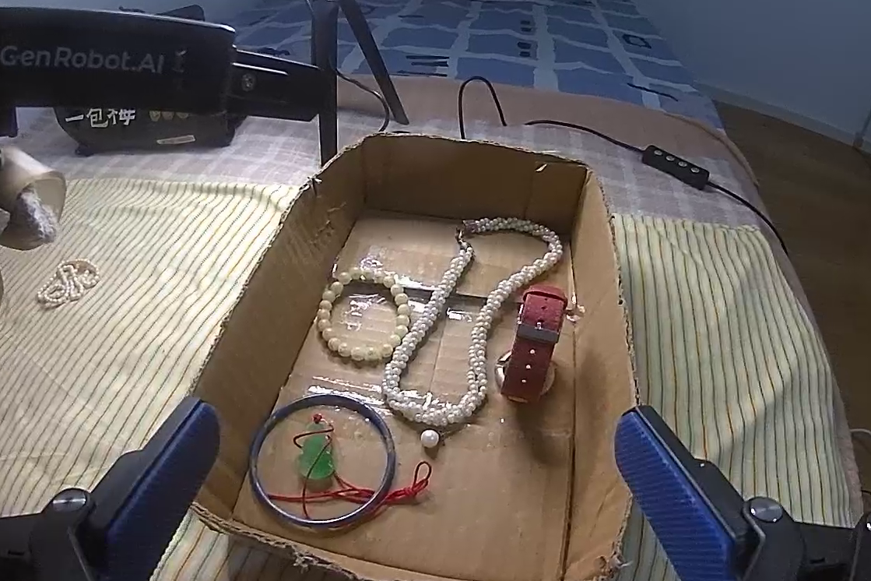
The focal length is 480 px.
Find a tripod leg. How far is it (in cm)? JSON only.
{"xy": [351, 7], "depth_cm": 40.0}
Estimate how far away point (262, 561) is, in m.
0.182
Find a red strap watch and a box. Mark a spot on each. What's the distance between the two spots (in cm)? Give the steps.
Red strap watch: pixel (541, 317), depth ≈ 21.2 cm
Box: pixel (524, 510), depth ≈ 19.6 cm
Difference in the image plane ≈ 9.0 cm
Depth difference = 21.2 - 19.6 = 1.6 cm
Straight-line distance = √(difference in the image plane² + depth difference²) = √(9.0² + 1.6²) = 9.1 cm
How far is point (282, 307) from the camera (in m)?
0.253
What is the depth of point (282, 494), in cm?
20.2
